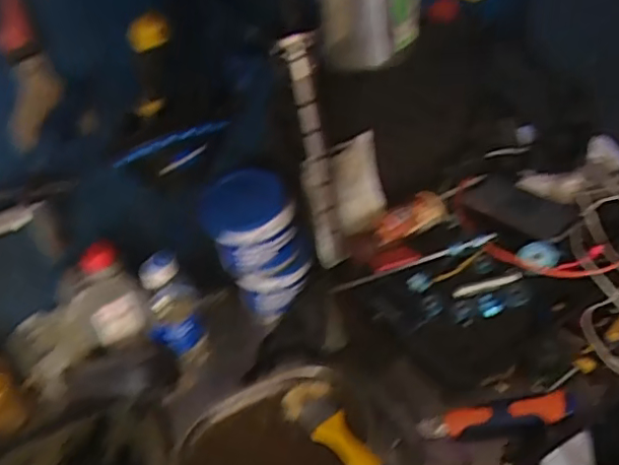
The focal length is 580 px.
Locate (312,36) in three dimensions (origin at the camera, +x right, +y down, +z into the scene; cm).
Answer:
(0.3, -20.1, 59.4)

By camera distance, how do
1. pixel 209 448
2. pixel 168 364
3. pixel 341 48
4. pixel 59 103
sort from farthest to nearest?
pixel 168 364 > pixel 209 448 > pixel 59 103 > pixel 341 48

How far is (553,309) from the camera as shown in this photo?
73.8 cm

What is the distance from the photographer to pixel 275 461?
627mm

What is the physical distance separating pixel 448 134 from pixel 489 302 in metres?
0.279

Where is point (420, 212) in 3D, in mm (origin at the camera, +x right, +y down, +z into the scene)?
(150, -27, 783)

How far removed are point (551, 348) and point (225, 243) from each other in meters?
0.397

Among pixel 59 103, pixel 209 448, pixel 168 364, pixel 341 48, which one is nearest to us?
pixel 341 48

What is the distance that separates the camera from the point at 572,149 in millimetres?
830

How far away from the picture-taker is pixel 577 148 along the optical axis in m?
0.827

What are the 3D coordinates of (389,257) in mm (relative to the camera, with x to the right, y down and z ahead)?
(104, 32, 759)

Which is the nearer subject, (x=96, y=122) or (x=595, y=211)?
(x=96, y=122)

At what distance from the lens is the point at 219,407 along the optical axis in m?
0.674

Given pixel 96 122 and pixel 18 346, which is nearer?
pixel 96 122

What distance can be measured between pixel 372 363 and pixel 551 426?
0.203 m

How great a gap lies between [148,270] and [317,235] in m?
0.224

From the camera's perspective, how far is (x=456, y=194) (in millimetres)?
868

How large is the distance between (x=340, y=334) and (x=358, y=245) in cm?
12.0

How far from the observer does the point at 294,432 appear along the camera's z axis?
649 millimetres

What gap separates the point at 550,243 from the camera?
72.8 centimetres

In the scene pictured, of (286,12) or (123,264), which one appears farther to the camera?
(123,264)

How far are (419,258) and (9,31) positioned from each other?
0.523m

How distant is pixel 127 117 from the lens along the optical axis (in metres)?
0.585
